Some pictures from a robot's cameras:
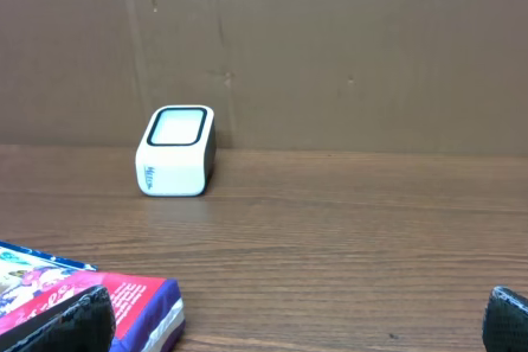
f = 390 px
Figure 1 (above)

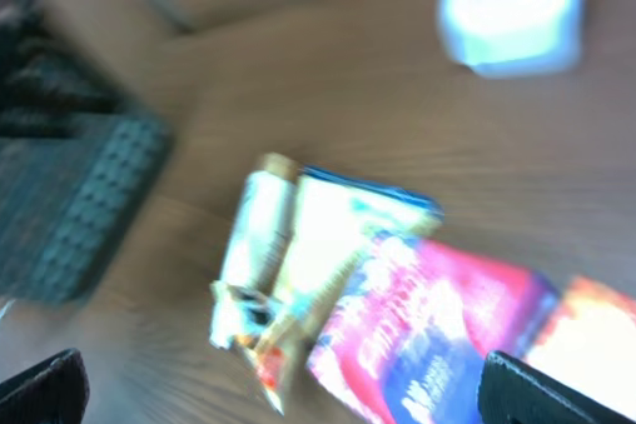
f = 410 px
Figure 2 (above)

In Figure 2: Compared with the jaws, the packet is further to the right in the image.
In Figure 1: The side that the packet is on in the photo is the left.
